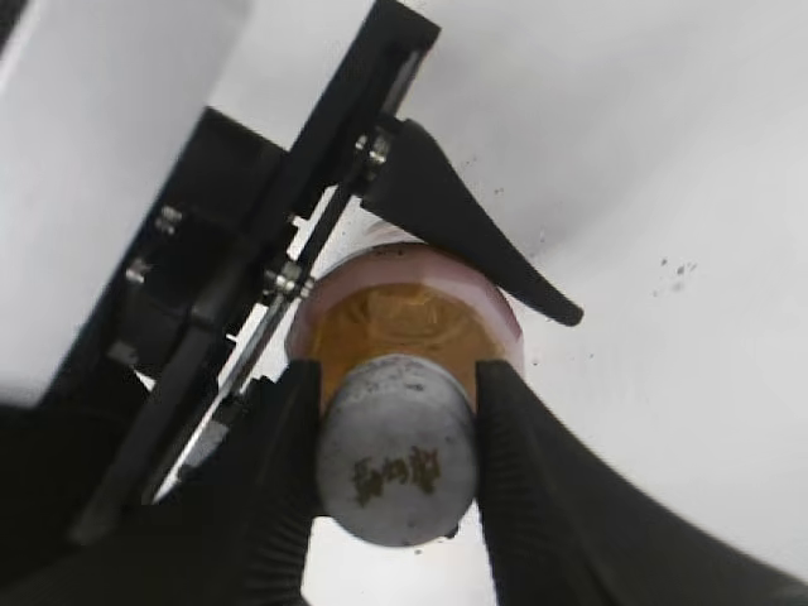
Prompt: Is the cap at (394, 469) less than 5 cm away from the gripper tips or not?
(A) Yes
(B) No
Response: (A)

